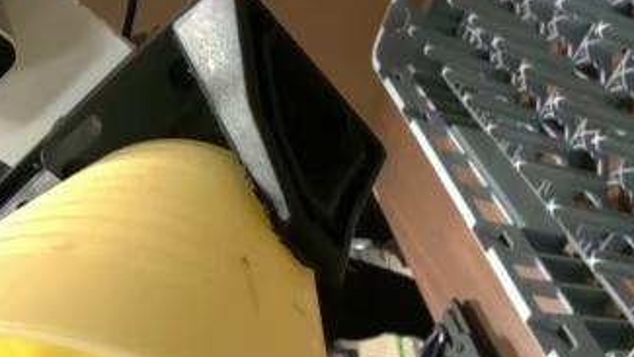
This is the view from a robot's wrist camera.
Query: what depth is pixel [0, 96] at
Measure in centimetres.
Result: Its depth is about 22.8 centimetres.
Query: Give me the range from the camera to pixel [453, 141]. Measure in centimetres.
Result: I'd say 60.0 centimetres.
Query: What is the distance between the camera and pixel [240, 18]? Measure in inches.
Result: 5.7 inches, roughly.
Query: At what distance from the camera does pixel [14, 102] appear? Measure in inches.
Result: It's about 9.1 inches away.
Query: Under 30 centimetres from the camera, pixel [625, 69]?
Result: No.
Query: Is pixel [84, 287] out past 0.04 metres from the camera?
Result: Yes.
